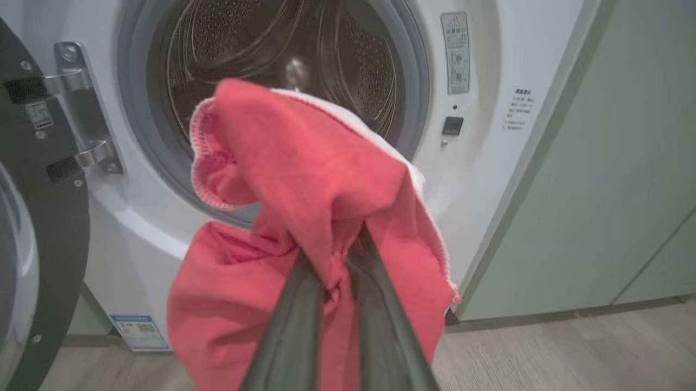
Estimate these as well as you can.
<question>What is the distance between the camera and the washing machine door at (60, 244)? Measure in meters.</question>
<answer>It's roughly 0.245 m from the lens.</answer>
<question>How far is the clothes at (304, 180) from where the picture was taken? Measure in meters.</question>
<answer>That's 0.076 m.</answer>
<question>Range to pixel (118, 70)? Measure in meters.</question>
<answer>Around 0.256 m.</answer>
<question>Estimate the camera's range to pixel (615, 222). Measure in meters.</question>
<answer>Its depth is about 0.441 m.</answer>
<question>How much distance separates the camera from pixel (519, 187)? Measure in meters.</question>
<answer>0.377 m, roughly.</answer>
<question>ok so pixel (66, 308) and pixel (107, 219), which one is further away from the camera in this shot</question>
<answer>That's pixel (107, 219).</answer>
<question>If you measured straight from the washing machine door at (60, 244) to the clothes at (304, 180) with a ruler, what would you get? Measure in meters.</question>
<answer>Just about 0.320 m.</answer>
